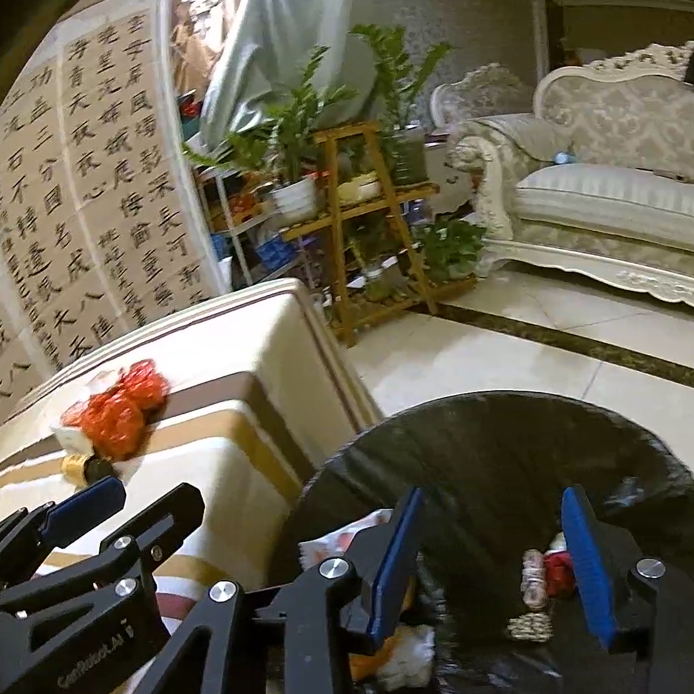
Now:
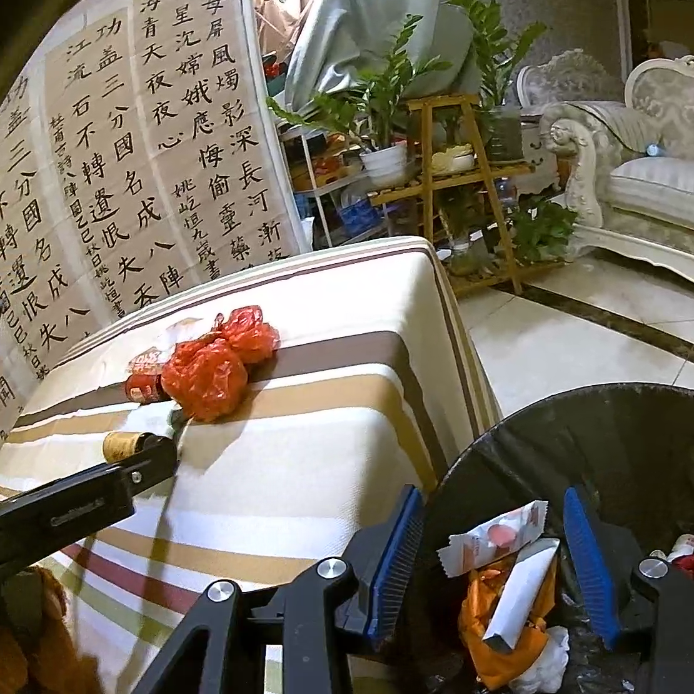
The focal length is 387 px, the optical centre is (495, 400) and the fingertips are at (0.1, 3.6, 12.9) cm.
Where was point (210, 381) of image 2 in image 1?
[114, 426]
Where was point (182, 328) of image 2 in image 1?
[99, 381]
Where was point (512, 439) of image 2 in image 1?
[361, 456]
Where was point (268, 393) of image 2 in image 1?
[159, 432]
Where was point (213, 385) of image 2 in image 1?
[117, 429]
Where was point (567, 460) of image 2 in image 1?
[417, 470]
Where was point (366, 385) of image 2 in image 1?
[223, 419]
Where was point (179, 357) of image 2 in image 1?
[92, 407]
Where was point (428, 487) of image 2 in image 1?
[292, 503]
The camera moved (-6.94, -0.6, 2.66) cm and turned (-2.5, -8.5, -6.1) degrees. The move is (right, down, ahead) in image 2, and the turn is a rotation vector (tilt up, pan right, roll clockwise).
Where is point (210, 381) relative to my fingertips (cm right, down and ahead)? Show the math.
In image 1: (114, 426)
Lens distortion: too large to triangulate
Depth ≈ 16.2 cm
Right of the camera ≈ -14.9 cm
Down from the camera ≈ -1.0 cm
From the fingertips = (right, down, depth) − fingertips = (-14.9, -1.0, 16.2) − (0.1, 3.6, 12.9) = (-15.0, -4.6, 3.3) cm
Between the fingers? no
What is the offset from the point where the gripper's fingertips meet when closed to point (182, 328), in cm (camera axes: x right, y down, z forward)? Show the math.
In image 1: (99, 381)
Lens distortion: too large to triangulate
Depth ≈ 21.8 cm
Right of the camera ≈ -23.8 cm
Down from the camera ≈ -5.5 cm
From the fingertips = (right, down, depth) − fingertips = (-23.8, -5.5, 21.8) − (0.1, 3.6, 12.9) = (-23.9, -9.1, 8.9) cm
Between the fingers? no
